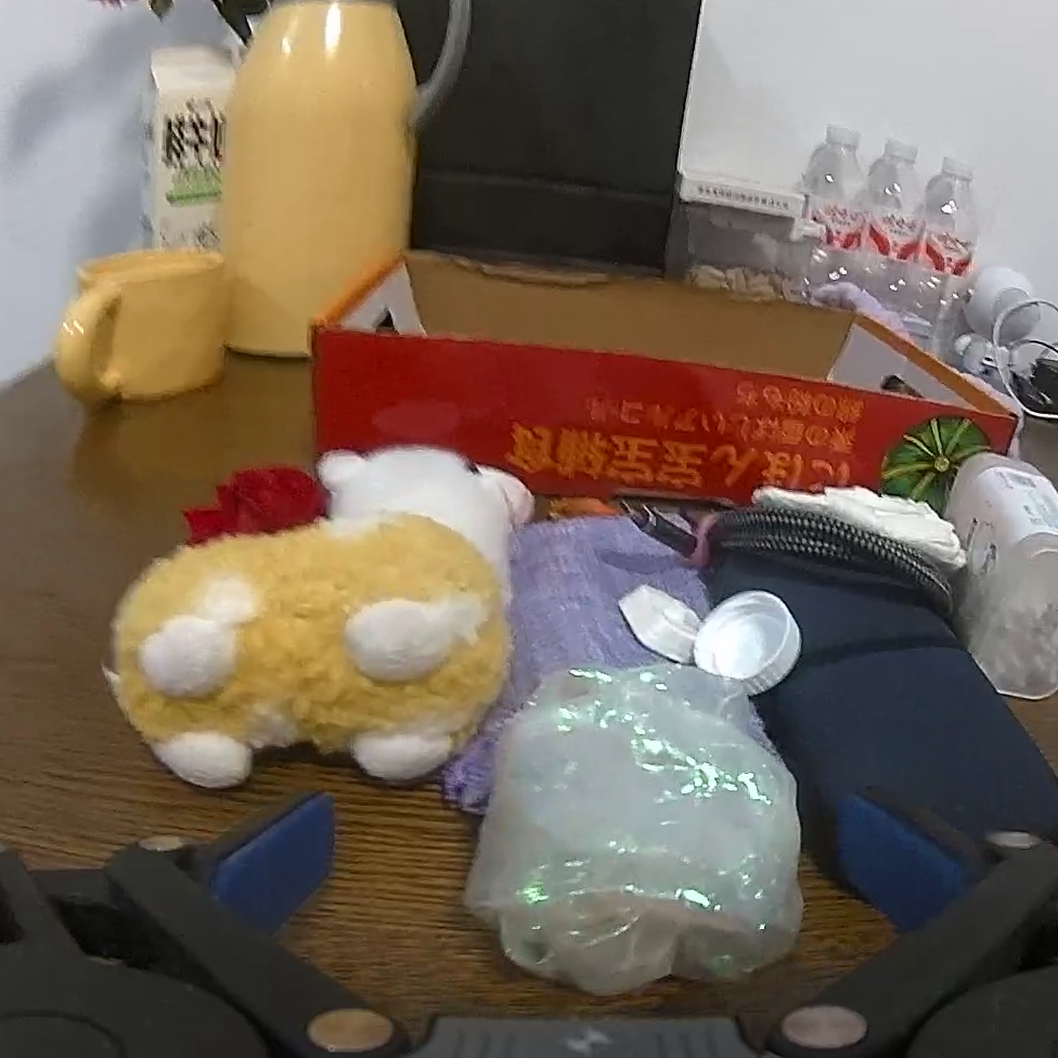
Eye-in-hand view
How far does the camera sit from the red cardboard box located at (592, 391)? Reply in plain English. Roughly 325 mm from the viewpoint.
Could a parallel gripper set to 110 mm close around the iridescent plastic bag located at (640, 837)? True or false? True
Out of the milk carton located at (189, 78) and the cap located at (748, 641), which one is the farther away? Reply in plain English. The milk carton is deeper.
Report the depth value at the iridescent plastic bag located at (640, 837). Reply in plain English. It's about 133 mm away.
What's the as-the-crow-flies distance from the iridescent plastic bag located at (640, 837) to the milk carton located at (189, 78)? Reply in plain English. Close to 640 mm.
